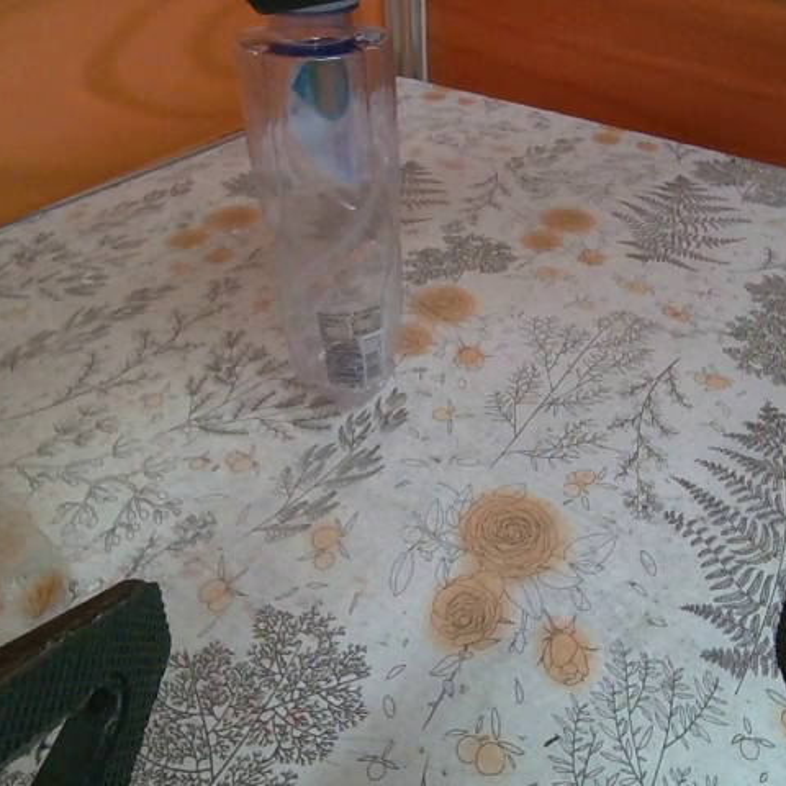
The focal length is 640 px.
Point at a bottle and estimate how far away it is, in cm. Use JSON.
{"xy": [318, 77], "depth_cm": 21.8}
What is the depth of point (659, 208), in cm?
50.0
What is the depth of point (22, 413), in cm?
32.0
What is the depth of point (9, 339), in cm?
36.4
